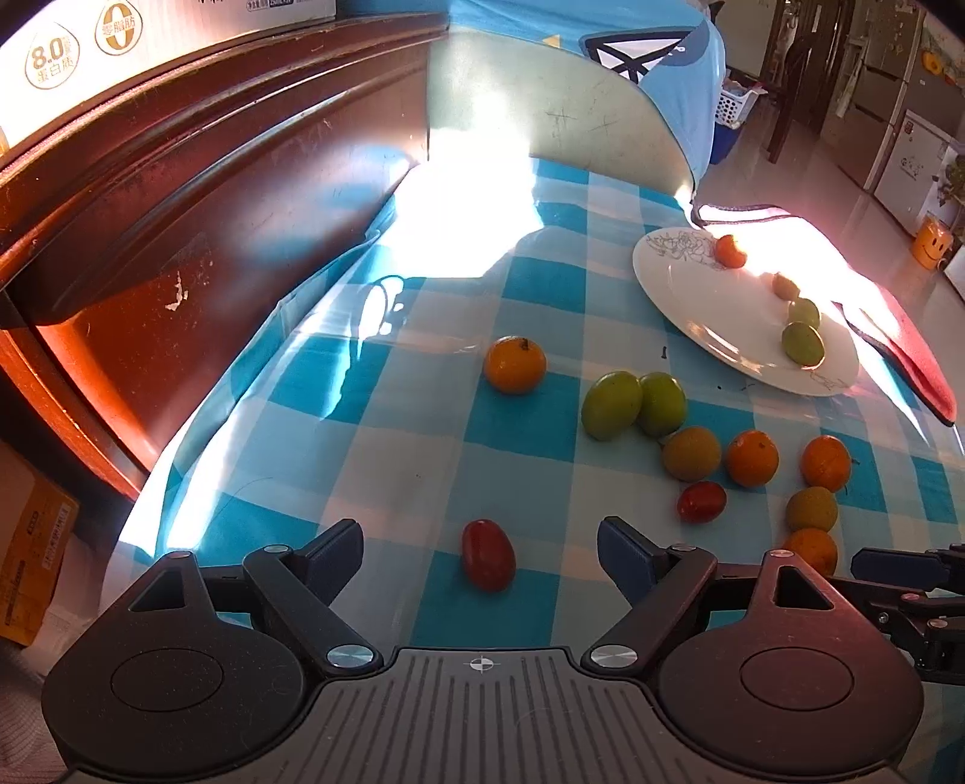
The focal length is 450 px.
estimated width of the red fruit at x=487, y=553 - 2.2cm
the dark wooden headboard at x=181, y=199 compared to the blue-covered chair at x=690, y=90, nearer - the dark wooden headboard
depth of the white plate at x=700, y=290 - 30.8cm
